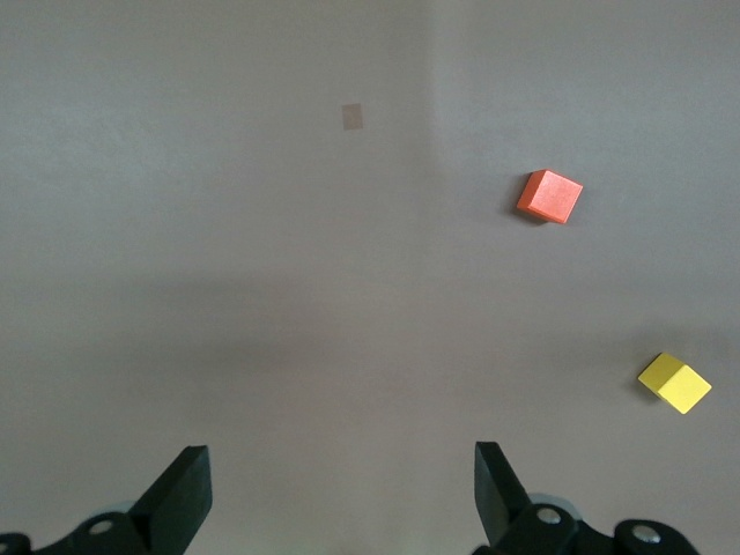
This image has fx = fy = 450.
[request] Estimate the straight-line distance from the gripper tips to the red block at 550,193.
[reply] Around 44.8 cm, I'd say.
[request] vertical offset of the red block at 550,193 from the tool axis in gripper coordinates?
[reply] Shift 13.4 cm up.
